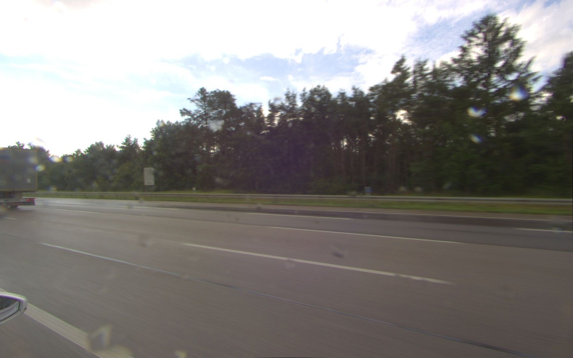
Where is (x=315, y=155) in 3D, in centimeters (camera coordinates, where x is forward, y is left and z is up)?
(3765, -368, 358)

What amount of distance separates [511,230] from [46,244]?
45.7 ft

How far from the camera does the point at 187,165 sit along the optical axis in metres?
53.1

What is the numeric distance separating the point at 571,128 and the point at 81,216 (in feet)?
105

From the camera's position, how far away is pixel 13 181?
61.7 ft

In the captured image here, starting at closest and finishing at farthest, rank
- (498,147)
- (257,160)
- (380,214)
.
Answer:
1. (380,214)
2. (498,147)
3. (257,160)

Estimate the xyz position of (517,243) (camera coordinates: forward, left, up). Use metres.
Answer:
(7.76, -6.12, -1.51)

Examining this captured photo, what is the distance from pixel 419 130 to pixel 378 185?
14090mm

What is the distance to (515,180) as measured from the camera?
24.0 meters

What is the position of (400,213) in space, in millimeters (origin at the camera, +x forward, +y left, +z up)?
(16233, -6308, -1567)

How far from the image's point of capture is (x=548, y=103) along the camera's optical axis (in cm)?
2135

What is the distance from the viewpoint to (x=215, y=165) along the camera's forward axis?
145ft

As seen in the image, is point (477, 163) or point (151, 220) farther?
point (477, 163)

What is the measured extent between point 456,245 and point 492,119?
2410cm

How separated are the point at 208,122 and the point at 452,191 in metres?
33.9

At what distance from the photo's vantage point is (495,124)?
86.1 feet

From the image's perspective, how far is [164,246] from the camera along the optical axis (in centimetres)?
749

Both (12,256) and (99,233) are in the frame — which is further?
(99,233)

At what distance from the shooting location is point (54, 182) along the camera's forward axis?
20564 mm

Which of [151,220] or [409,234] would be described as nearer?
[409,234]

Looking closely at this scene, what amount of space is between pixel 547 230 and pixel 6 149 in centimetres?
2819

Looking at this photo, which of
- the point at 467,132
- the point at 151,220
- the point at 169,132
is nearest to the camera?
the point at 151,220

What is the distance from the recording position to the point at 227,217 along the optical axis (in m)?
14.5
